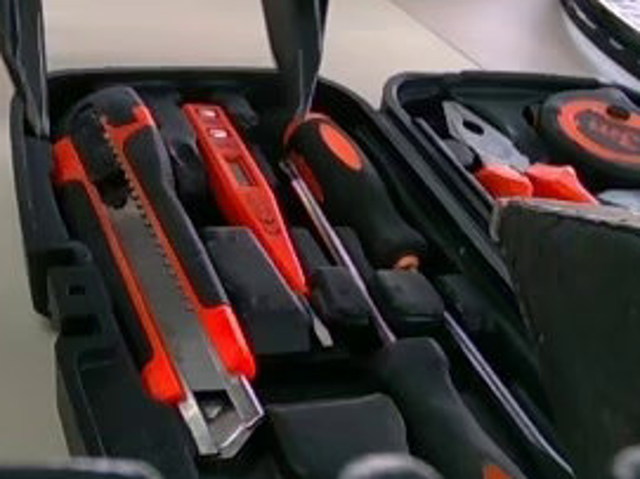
From where the picture was taken, the surface at [419, 95] is about 0.396 meters away.
The estimated depth of the surface at [582, 159] from the camera is 0.375 meters.
The distance from the camera to the surface at [506, 399] comes out to 0.264 meters.
In camera coordinates, the surface at [298, 69] has a depth of 0.328 meters.
Measured from the camera, the farther of the surface at [636, 284] and the surface at [204, 232] is the surface at [204, 232].
The segment joining the surface at [582, 159] and the surface at [69, 218] has a length of 0.199 meters.
The distance from the camera to the surface at [69, 218] is 0.280 meters.
The surface at [506, 399] and the surface at [298, 69] sit about 0.133 meters from each other.
